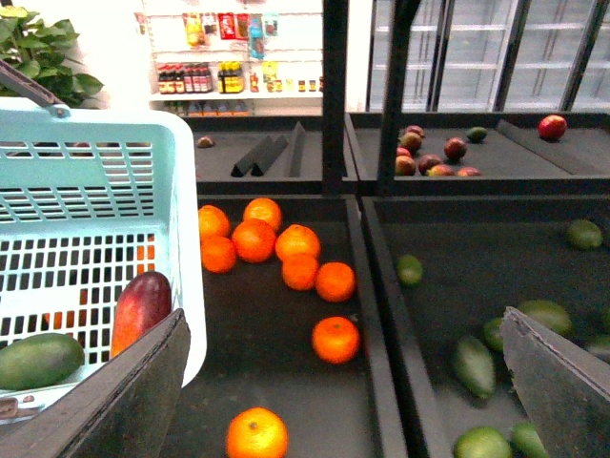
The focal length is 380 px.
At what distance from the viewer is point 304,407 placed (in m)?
0.552

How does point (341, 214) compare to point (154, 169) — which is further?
point (341, 214)

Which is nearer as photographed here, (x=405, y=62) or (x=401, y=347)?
(x=401, y=347)

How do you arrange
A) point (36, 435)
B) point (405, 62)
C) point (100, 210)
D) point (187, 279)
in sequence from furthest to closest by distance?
point (405, 62) → point (100, 210) → point (187, 279) → point (36, 435)

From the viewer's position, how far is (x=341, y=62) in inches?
29.50

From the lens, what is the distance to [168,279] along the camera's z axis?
46.5 centimetres

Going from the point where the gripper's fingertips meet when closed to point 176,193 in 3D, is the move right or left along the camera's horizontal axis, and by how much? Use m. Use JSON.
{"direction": "left", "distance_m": 0.139}

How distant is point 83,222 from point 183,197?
0.219 metres

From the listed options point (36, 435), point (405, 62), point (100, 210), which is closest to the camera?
point (36, 435)

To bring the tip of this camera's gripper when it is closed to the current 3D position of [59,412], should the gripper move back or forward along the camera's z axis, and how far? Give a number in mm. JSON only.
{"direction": "back", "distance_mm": 35}

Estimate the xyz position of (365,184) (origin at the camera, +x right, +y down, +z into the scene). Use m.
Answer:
(0.148, -0.120, 0.936)

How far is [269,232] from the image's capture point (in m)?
0.821

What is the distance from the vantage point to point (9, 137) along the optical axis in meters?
0.360

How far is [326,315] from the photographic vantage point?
0.722 m

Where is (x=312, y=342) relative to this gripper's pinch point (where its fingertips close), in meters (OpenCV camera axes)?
(0.003, 0.162, 0.544)

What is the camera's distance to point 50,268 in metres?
0.483

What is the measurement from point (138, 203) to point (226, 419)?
0.320 meters

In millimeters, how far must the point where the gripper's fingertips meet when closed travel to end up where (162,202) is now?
431

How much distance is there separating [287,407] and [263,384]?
53 millimetres

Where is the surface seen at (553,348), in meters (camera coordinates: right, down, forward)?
(0.054, 0.025, 0.081)

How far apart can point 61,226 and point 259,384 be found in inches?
13.94

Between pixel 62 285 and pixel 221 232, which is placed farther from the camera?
pixel 221 232

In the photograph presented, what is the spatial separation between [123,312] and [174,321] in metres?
0.358

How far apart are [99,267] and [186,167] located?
22.7 centimetres

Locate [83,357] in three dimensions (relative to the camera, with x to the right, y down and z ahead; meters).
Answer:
(-0.252, 0.141, 0.427)

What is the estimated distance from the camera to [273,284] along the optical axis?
78.8 cm

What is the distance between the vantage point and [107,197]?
46.6cm
